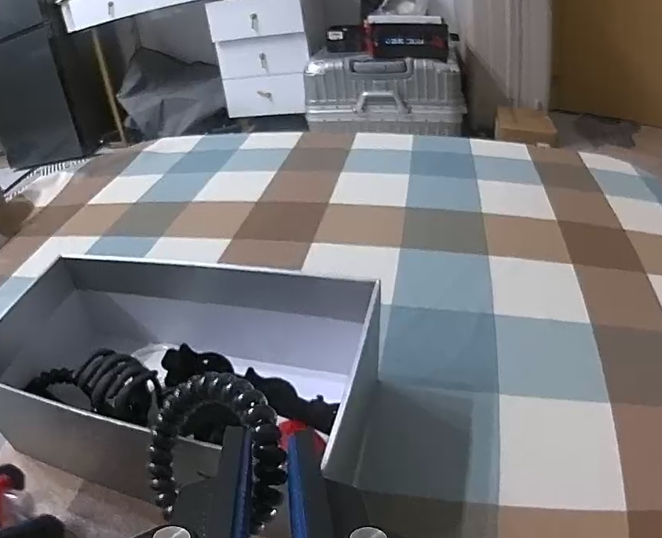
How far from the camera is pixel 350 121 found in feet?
4.692

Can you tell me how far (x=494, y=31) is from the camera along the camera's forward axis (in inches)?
53.79

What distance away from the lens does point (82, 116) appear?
6.041 ft

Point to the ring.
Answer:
[4, 493]

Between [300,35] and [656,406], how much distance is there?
161.3 centimetres

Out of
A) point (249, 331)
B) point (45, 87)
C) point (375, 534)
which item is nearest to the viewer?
point (375, 534)

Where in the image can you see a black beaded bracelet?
(209, 393)

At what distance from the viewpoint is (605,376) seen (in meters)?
0.236

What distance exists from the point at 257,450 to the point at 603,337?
235 mm

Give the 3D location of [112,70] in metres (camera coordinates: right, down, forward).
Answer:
(-0.937, -0.913, 1.874)

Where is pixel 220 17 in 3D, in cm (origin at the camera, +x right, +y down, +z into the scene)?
(-36.0, -89.7, 151.4)

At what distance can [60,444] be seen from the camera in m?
0.179

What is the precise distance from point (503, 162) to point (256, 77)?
1401 mm

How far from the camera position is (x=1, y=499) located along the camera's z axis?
0.146 m

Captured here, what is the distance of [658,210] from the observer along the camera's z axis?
0.386 meters

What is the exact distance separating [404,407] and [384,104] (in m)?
1.294

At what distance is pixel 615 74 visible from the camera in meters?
1.760

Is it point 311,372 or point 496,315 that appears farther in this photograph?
point 496,315

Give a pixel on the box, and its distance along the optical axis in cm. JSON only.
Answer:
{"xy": [69, 425], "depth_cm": 16.3}

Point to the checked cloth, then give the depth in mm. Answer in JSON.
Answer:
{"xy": [532, 370], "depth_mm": 244}

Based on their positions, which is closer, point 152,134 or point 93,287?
point 93,287
